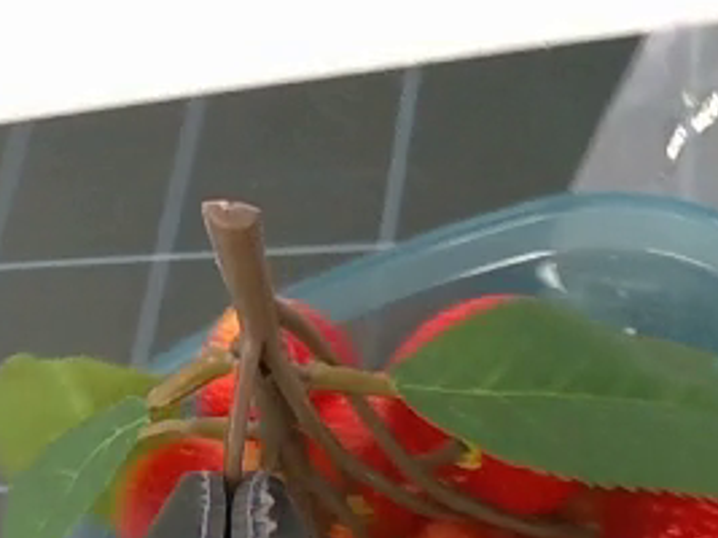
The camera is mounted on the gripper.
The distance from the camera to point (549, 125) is 0.42 m.
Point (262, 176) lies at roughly 0.46 m from the camera.
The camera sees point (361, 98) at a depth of 0.46 m.
